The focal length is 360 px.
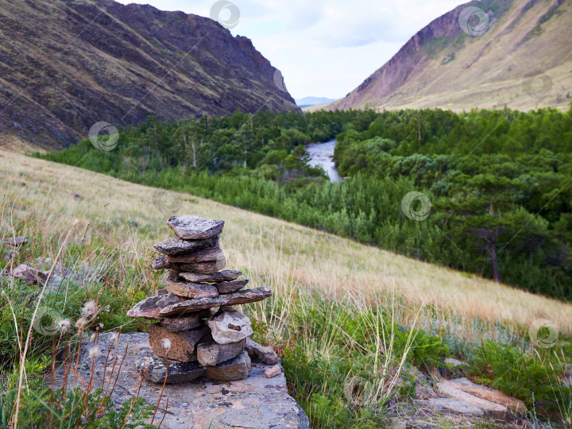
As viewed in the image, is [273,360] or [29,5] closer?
[273,360]

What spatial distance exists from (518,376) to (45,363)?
4113 mm

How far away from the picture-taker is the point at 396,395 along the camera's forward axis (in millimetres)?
3280

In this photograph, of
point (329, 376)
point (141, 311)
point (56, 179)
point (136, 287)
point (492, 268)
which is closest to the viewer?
point (141, 311)

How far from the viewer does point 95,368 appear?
2362mm

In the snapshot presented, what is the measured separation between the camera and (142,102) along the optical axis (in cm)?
7633

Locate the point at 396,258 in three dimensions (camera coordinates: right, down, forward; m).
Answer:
(5.92, 2.37, 19.74)

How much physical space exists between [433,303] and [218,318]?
560 centimetres

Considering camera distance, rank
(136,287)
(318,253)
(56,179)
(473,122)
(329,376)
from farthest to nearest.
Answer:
(473,122) > (56,179) > (318,253) > (136,287) > (329,376)

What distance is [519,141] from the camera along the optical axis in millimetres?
32749

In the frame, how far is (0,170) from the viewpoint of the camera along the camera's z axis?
1439cm

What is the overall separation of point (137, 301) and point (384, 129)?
43.9m

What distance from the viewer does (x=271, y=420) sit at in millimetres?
2089

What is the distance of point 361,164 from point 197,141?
60.6ft

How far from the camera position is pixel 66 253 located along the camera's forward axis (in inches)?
175

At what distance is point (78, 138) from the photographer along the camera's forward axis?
190ft

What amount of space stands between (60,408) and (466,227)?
23501mm

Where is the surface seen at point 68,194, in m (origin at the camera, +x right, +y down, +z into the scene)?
(-7.52, -0.70, 12.36)

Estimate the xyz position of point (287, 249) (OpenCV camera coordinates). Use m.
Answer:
(0.06, 1.22, 12.61)

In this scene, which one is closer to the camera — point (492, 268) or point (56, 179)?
point (56, 179)

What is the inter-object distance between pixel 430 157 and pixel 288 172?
13660mm

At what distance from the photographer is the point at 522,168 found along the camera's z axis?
88.1 ft

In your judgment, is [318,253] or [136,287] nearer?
[136,287]
